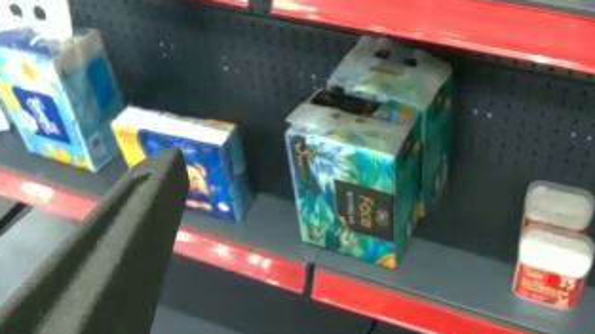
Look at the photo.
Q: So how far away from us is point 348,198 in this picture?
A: It's 0.711 metres away.
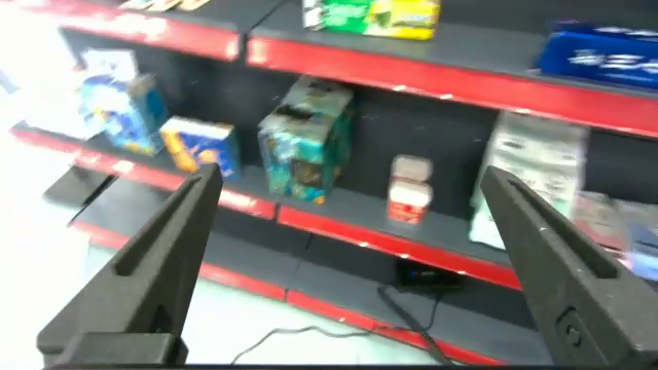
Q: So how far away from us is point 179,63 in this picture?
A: It's 0.895 metres away.
